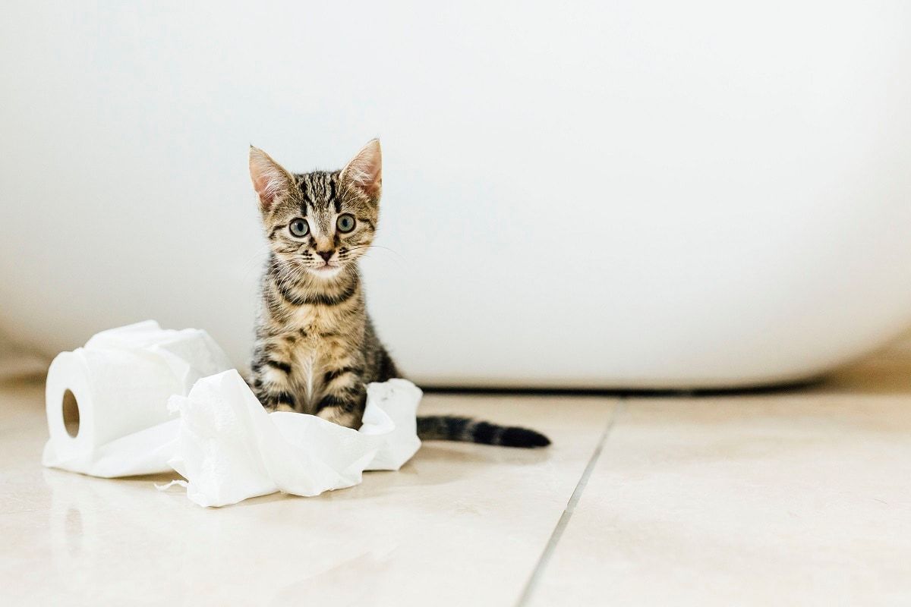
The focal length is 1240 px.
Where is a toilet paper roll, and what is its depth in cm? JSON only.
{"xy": [123, 397], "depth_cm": 93.2}
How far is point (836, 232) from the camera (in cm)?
112.2
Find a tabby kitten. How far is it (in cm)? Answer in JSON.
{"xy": [332, 300], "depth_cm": 92.3}
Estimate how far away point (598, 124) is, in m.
1.10
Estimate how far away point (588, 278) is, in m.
1.16
